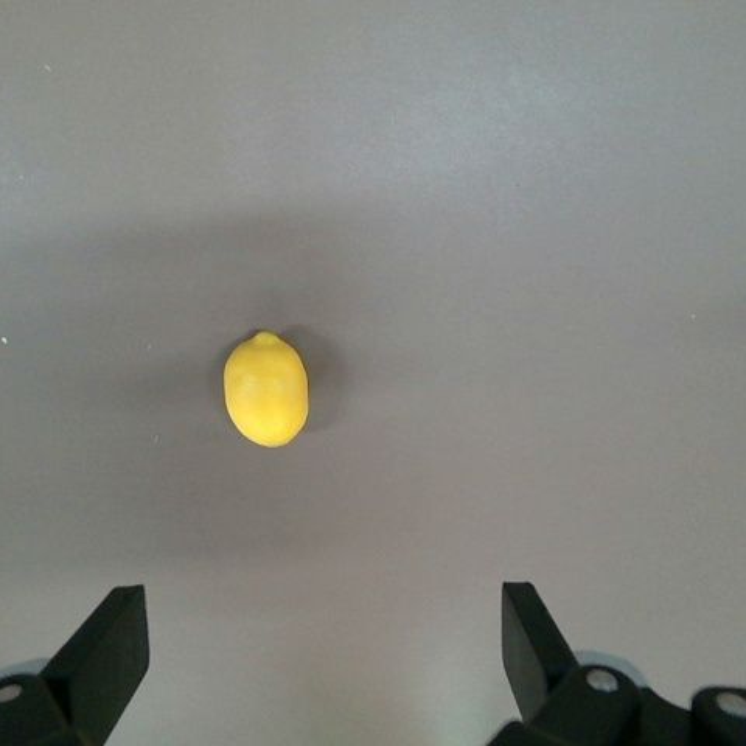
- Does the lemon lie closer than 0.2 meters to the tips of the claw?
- No.
